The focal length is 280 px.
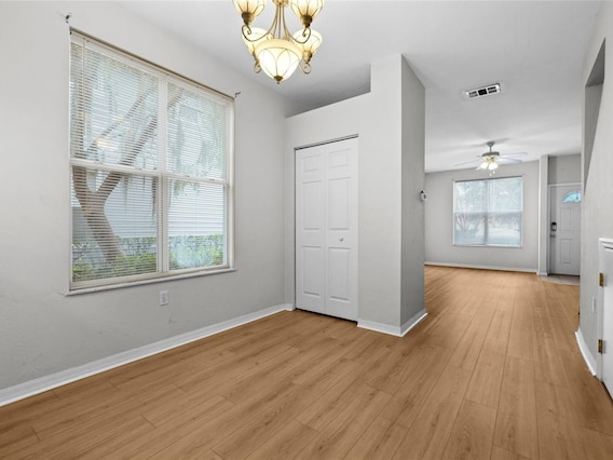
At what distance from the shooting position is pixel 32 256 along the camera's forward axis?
198 centimetres

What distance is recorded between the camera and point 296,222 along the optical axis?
3.95m

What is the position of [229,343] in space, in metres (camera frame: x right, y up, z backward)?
(-0.77, -1.13, -2.80)

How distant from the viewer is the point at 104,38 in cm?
231

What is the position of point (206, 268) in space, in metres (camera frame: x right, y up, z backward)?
(-1.10, -0.42, -3.10)

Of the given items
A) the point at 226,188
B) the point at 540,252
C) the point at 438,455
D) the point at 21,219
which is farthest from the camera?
the point at 540,252

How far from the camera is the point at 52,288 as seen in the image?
2058 mm

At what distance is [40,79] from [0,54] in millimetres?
204

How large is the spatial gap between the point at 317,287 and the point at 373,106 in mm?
2329

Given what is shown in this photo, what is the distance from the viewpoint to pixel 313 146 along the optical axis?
3760 millimetres

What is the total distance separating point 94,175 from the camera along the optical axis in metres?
2.30

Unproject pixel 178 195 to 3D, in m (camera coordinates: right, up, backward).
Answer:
(-1.29, 0.35, -2.86)

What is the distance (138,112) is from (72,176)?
2.58 ft

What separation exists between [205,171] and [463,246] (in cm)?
765

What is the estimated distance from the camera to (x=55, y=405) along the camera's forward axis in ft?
6.08

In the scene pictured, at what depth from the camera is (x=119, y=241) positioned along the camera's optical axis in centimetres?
244

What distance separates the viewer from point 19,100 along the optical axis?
192 centimetres

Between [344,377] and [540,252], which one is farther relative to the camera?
[540,252]

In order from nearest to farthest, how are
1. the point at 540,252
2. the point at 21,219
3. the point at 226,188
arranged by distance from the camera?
the point at 21,219 → the point at 226,188 → the point at 540,252

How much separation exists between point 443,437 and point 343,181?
8.69ft

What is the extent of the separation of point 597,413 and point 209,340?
303 centimetres

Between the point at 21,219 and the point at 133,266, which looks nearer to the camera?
the point at 21,219

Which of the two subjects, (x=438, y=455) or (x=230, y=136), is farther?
(x=230, y=136)
